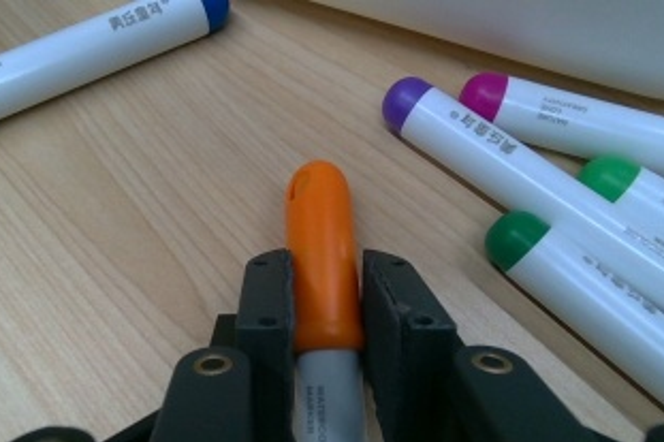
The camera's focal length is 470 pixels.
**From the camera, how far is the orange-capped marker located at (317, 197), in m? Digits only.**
0.099

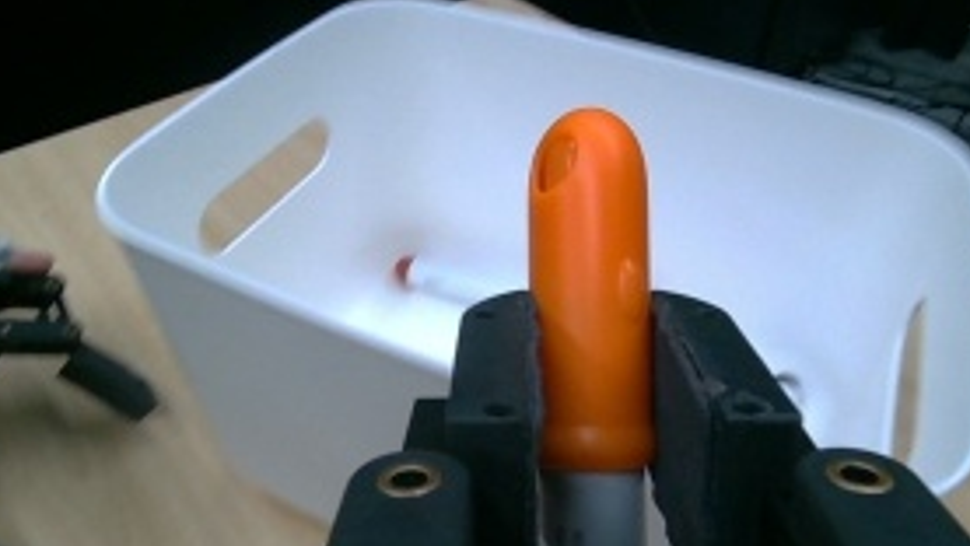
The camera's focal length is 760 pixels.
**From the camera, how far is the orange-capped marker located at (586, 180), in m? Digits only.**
0.103

